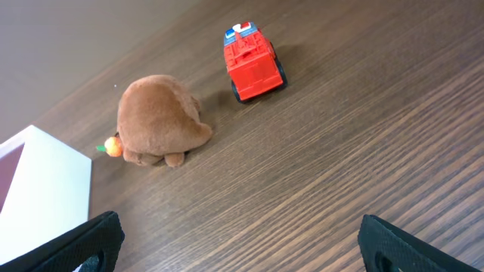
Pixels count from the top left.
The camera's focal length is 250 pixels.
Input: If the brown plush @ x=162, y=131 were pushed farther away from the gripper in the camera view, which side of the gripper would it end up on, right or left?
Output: Left
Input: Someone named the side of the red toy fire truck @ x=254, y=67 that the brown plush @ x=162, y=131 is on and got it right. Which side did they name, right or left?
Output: Left
